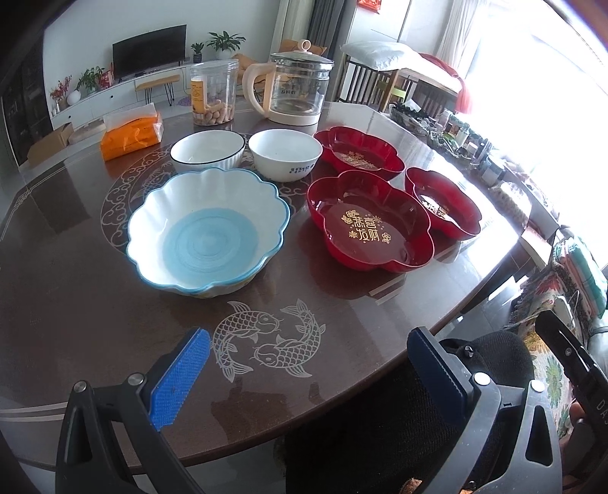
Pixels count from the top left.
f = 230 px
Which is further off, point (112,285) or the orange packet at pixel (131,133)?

the orange packet at pixel (131,133)

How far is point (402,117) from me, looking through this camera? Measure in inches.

about 32.9 in

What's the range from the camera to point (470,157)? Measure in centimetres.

about 77.6 cm

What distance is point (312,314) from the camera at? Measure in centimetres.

about 23.8 cm

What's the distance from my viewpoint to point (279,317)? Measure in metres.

about 0.229 m

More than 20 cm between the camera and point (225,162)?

yes

